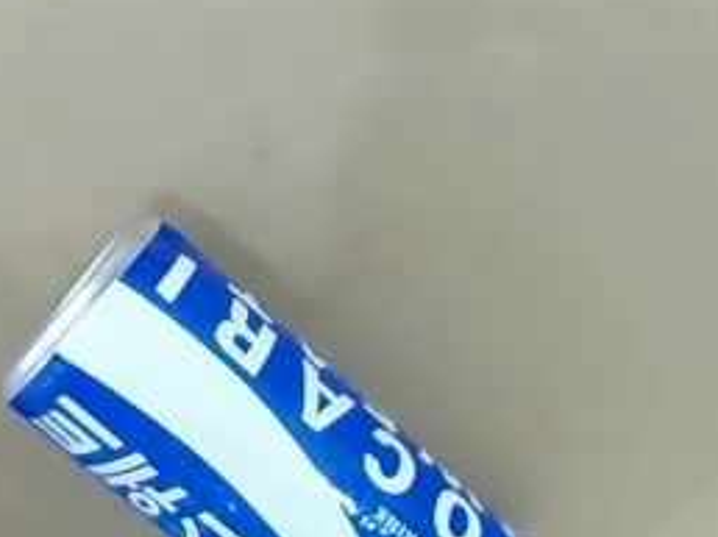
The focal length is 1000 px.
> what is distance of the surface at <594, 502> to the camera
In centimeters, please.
27.1 cm
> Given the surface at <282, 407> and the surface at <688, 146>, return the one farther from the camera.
The surface at <688, 146>
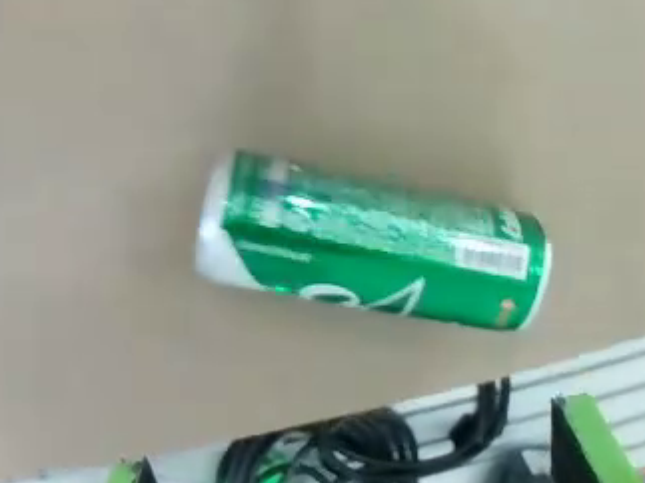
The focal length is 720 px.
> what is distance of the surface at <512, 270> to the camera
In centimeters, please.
27.0 cm
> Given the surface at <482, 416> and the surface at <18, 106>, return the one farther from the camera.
The surface at <482, 416>
